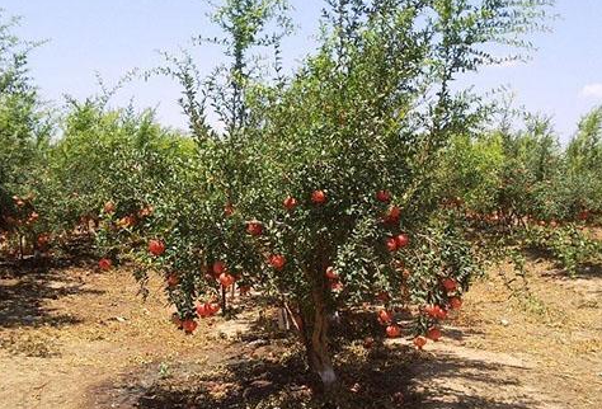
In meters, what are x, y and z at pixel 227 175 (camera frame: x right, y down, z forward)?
(-0.78, -0.31, 6.34)

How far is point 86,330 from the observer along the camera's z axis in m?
11.6

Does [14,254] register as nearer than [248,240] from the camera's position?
No

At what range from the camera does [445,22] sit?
6829 mm

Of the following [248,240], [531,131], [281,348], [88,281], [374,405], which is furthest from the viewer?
[531,131]

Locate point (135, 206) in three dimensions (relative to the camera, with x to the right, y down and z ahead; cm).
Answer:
(-217, 2, 774)

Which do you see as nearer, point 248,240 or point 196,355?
point 248,240

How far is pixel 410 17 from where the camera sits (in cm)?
664

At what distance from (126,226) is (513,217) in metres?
18.4

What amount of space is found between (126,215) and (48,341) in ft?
14.5

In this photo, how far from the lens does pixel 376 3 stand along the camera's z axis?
320 inches

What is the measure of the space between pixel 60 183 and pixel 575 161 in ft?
59.8

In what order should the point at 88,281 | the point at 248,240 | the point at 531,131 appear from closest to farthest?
1. the point at 248,240
2. the point at 88,281
3. the point at 531,131

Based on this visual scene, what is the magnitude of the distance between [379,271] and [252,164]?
1.78m

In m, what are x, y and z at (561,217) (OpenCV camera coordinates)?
(7.30, 0.37, 16.65)

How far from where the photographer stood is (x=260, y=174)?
621 cm

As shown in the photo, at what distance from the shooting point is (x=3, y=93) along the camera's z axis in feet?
40.1

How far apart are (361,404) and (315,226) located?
2724 millimetres

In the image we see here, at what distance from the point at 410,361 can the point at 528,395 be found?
1796 mm

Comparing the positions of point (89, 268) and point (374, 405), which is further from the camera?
point (89, 268)

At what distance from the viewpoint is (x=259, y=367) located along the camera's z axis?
908 centimetres

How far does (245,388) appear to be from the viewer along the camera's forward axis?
828 centimetres

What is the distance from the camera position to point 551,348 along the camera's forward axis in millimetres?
10568
